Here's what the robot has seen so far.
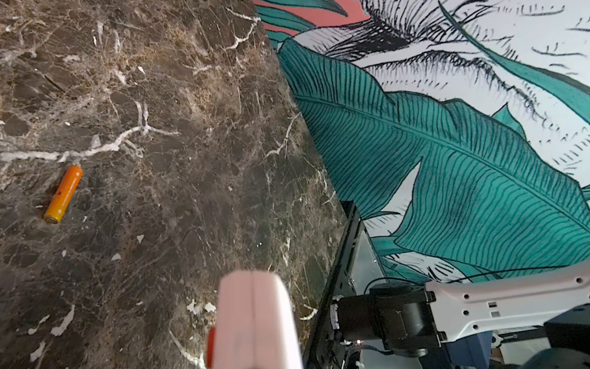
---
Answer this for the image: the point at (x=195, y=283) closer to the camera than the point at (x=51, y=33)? No.
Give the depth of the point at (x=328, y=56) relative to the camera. Roughly 27.8 inches.
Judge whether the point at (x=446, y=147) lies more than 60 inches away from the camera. No.
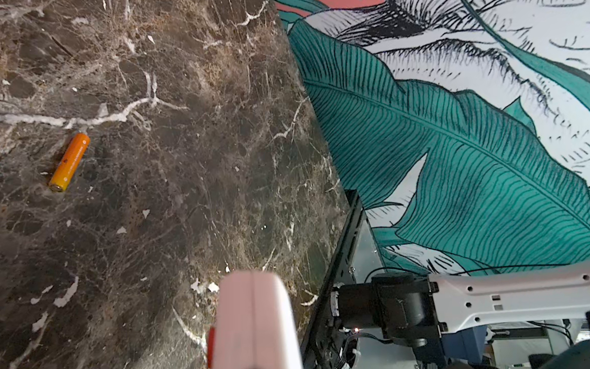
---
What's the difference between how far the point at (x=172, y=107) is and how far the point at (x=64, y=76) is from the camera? Roughly 3.7 inches.
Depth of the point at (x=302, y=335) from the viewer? Roughly 17.9 inches.
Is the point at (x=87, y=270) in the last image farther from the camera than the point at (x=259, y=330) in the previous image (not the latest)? Yes.
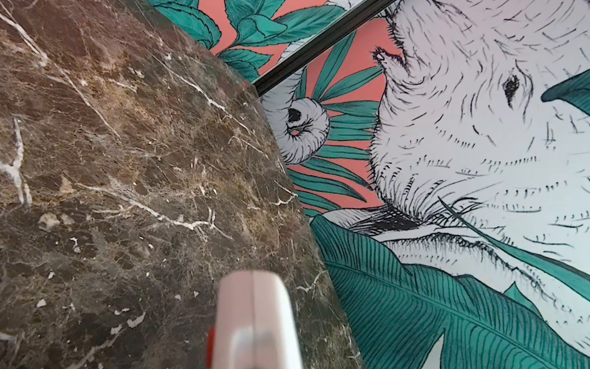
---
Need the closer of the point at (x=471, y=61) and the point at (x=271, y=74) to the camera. The point at (x=471, y=61).
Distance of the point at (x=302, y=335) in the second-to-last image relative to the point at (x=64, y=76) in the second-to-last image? Roughly 15.2 inches.
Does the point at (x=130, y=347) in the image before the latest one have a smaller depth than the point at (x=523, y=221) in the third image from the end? Yes.
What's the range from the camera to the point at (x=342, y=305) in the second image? Roughly 20.7 inches.
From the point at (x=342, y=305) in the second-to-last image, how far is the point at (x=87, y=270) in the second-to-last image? Roughly 15.4 inches.
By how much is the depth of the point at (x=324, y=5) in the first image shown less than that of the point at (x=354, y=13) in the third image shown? 8.1 inches.
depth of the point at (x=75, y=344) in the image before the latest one Roughly 7.8 inches.
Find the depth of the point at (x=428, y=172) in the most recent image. Roughly 31.5 inches.
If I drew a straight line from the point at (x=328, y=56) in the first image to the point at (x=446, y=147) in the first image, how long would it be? Roughly 11.1 inches.
